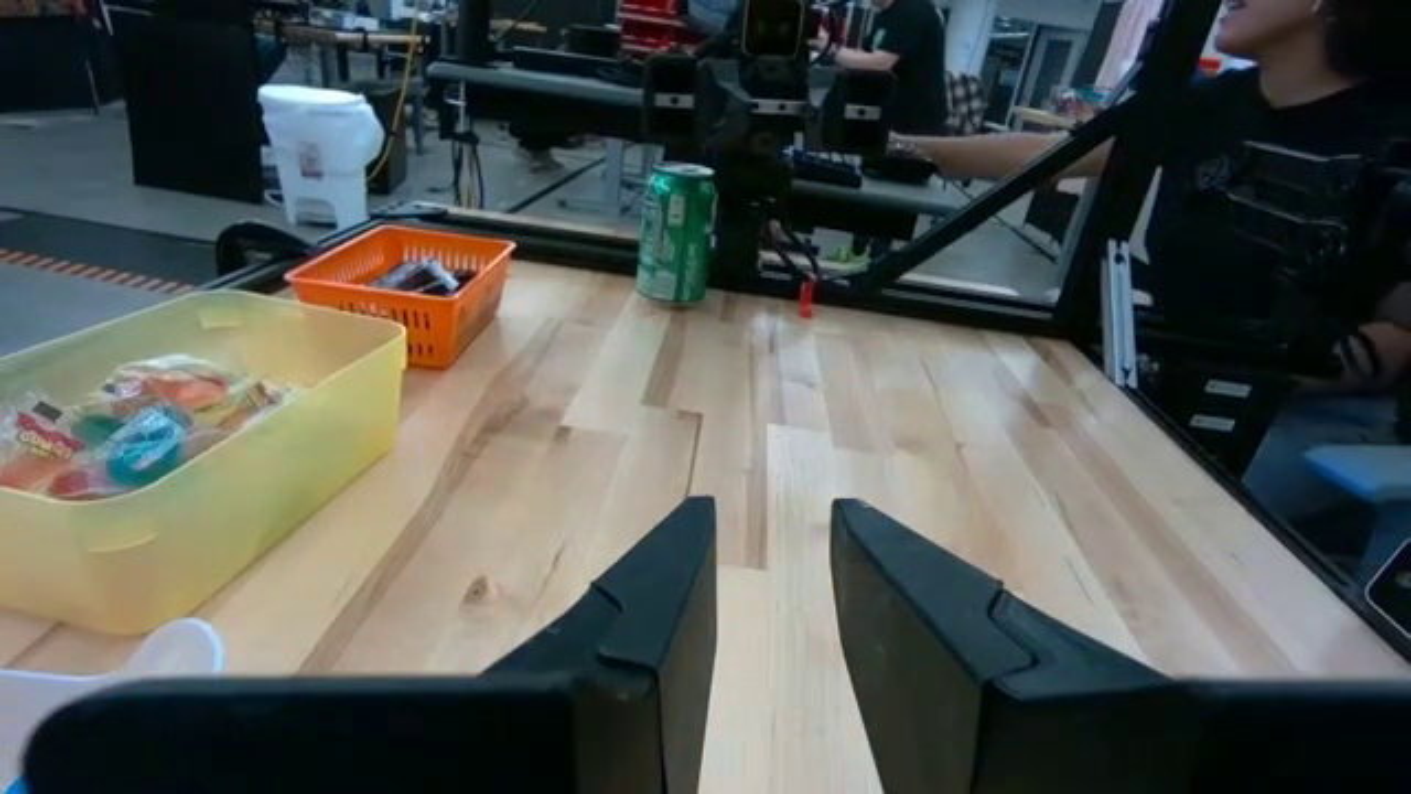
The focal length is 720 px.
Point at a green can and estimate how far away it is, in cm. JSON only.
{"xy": [677, 201], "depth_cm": 61.9}
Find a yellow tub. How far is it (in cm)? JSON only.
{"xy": [115, 563], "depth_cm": 24.5}
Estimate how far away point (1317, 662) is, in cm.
34.0
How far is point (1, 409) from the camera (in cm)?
30.2
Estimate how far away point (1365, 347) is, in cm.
73.3
